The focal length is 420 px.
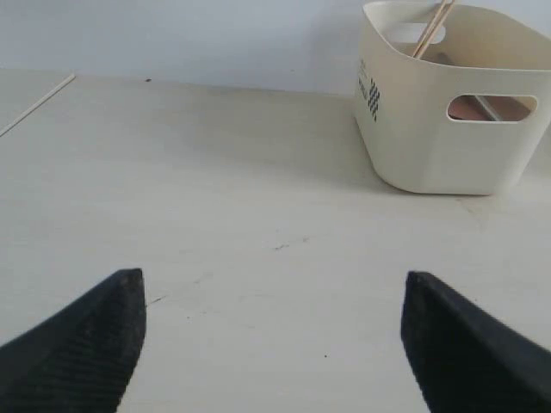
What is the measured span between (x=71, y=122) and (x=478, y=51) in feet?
1.771

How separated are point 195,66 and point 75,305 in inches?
24.04

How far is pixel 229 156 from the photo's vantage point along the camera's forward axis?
50.4 cm

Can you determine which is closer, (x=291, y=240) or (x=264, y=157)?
(x=291, y=240)

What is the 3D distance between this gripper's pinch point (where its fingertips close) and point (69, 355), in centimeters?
5.7

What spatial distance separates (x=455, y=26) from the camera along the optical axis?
571mm

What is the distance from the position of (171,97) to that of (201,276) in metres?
0.365

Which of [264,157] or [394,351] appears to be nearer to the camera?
[394,351]

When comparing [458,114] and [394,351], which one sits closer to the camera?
[394,351]

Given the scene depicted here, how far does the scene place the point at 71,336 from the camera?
8.0 centimetres

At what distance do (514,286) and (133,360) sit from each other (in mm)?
338

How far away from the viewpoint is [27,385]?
65 mm

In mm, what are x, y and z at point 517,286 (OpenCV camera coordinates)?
(201, 82, 353)

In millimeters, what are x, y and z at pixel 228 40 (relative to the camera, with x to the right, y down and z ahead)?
(-67, -218, 631)

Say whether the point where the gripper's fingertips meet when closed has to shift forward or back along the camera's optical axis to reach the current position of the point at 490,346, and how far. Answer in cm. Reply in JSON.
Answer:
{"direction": "back", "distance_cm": 4.0}

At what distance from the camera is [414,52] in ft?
1.790

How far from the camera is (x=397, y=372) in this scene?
287 mm

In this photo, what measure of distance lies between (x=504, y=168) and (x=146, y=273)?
355 millimetres

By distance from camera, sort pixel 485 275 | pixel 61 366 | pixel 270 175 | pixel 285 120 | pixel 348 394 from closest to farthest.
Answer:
pixel 61 366, pixel 348 394, pixel 485 275, pixel 270 175, pixel 285 120

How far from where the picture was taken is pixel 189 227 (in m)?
0.397

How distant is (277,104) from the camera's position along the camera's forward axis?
62.8cm

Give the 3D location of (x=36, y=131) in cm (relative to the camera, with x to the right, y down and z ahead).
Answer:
(-29.7, -7.0, 53.5)

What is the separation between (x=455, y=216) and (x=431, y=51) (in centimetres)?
27.5

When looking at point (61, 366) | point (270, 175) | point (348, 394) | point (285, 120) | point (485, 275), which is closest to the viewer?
point (61, 366)

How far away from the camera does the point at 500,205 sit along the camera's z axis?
0.444m

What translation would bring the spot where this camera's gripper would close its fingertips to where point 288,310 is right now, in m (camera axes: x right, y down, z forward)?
(0.010, 0.062, 0.205)

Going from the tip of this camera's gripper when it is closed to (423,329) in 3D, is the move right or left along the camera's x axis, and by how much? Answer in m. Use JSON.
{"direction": "right", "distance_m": 0.035}
